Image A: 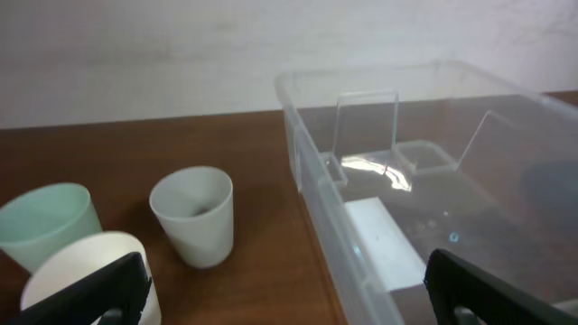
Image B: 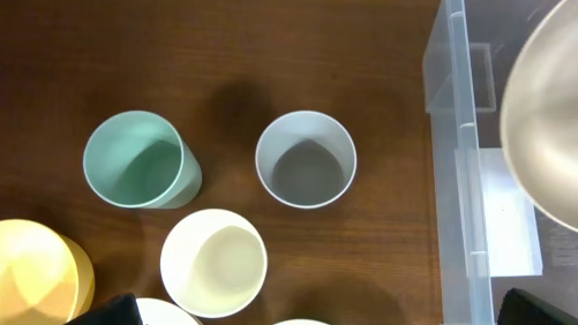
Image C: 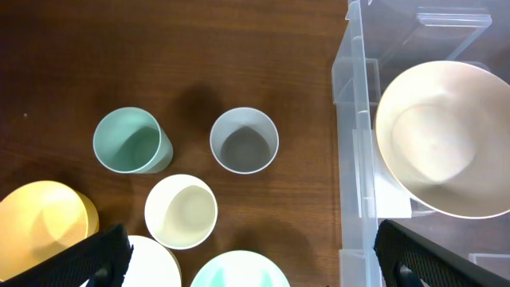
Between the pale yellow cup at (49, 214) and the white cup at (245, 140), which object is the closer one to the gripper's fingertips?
the white cup

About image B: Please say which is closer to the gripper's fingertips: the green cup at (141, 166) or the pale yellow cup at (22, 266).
the green cup

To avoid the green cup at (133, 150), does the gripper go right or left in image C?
right

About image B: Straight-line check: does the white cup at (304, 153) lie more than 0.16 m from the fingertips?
yes

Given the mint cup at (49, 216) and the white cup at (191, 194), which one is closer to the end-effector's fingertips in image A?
the white cup

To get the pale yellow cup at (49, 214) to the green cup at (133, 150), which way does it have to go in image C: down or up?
up

